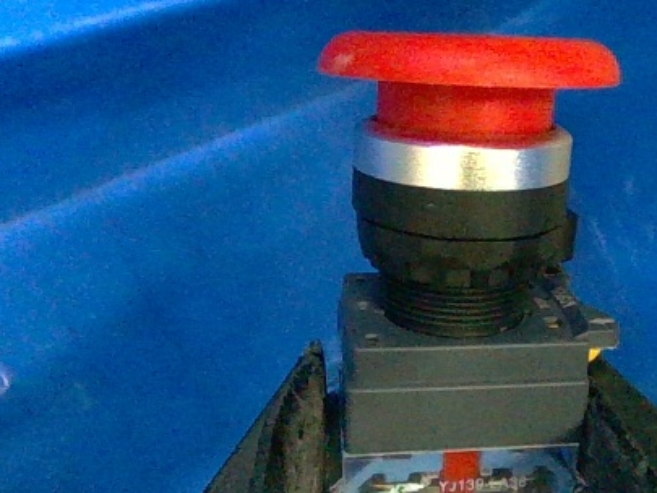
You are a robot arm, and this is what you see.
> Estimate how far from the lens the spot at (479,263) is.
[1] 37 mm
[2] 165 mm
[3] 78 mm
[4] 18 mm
[3]
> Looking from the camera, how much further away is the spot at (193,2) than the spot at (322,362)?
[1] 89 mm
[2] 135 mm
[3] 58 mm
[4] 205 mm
[3]
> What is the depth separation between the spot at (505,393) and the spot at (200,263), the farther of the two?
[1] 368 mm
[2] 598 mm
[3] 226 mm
[3]
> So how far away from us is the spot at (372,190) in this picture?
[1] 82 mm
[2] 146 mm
[1]
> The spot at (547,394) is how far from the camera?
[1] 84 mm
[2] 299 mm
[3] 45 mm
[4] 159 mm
[1]
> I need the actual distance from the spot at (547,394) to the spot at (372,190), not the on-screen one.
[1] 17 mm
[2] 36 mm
[2]
